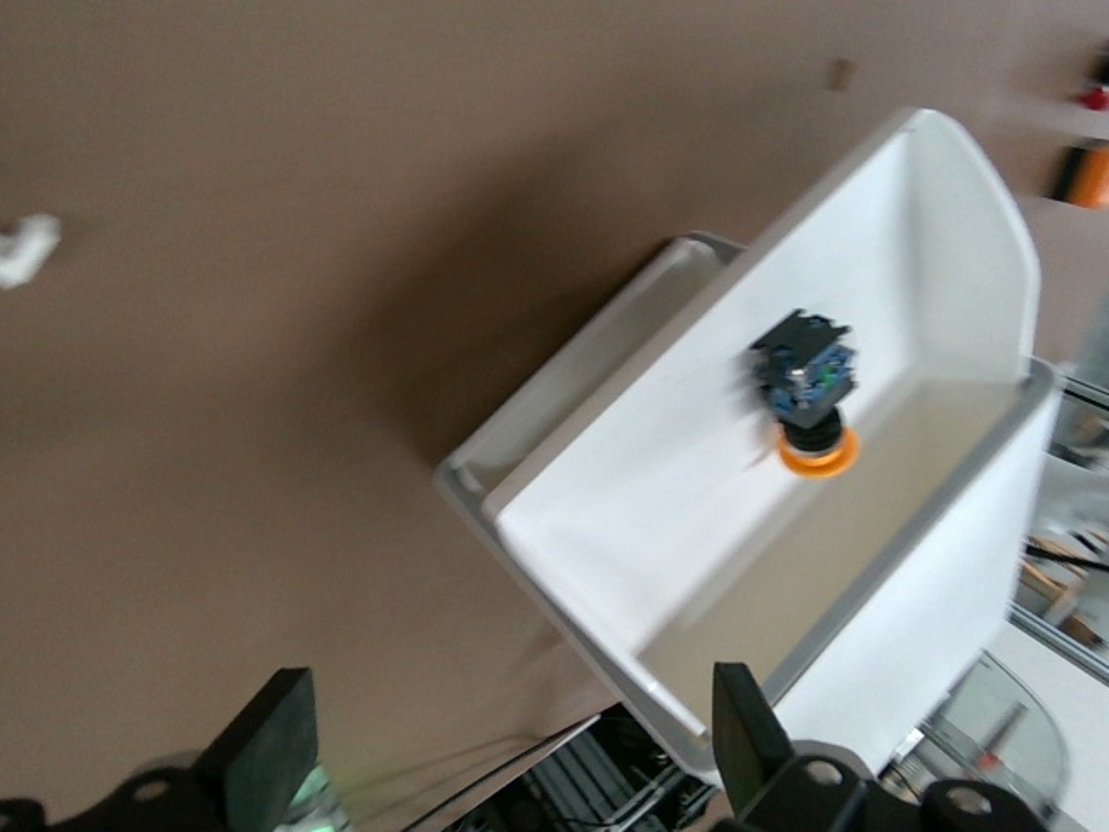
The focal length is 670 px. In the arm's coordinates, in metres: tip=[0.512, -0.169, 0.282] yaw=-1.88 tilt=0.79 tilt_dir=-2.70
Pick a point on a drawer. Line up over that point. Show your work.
Drawer: pixel (693, 555)
Where the gripper would land: (234, 284)
Offset right in the picture: about 0.181 m
Offset up in the picture: about -0.163 m
Picture right, in the arm's axes = (cos(yaw), sin(yaw)) = (cos(-1.88), sin(-1.88)) = (-0.304, -0.953)
Picture up, in the arm's axes = (-sin(yaw), cos(yaw)) = (0.953, -0.304)
Move = offset right * picture right + offset up * picture up = 0.181 * (-0.304, -0.953) + (-0.163) * (0.953, -0.304) = (-0.210, -0.123) m
Goal = tip + move = (0.512, -0.169) + (-0.210, -0.123) = (0.302, -0.292) m
Distance to move = sqrt((-0.210)^2 + (-0.123)^2) = 0.243 m
Lined up before moving (within 0.02 m)? 0.243 >= 0.02, so no
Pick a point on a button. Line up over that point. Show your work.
Button: pixel (806, 387)
Where the gripper would land: (234, 284)
Offset right in the picture: about 0.230 m
Offset up in the picture: about -0.048 m
Picture right, in the arm's axes = (cos(yaw), sin(yaw)) = (cos(-1.88), sin(-1.88)) = (-0.304, -0.953)
Picture up, in the arm's axes = (-sin(yaw), cos(yaw)) = (0.953, -0.304)
Move = offset right * picture right + offset up * picture up = 0.230 * (-0.304, -0.953) + (-0.048) * (0.953, -0.304) = (-0.116, -0.205) m
Goal = tip + move = (0.512, -0.169) + (-0.116, -0.205) = (0.396, -0.374) m
Distance to move = sqrt((-0.116)^2 + (-0.205)^2) = 0.236 m
Lined up before moving (within 0.02 m)? 0.236 >= 0.02, so no
